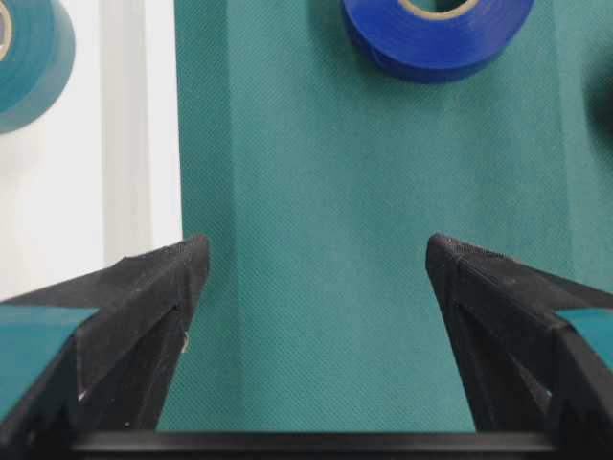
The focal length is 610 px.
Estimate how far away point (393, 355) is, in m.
0.23
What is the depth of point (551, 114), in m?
0.24
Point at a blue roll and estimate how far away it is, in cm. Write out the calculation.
Position in the image: (420, 45)
Edges: (353, 41), (509, 41)
Size in pixels = 509 − 353 = 156 px
Physical size ≈ 5.8 cm
Depth = focal length × physical size ÷ size in pixels = 610 × 5.8 ÷ 156 = 22.7 cm
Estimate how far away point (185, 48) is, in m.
0.25
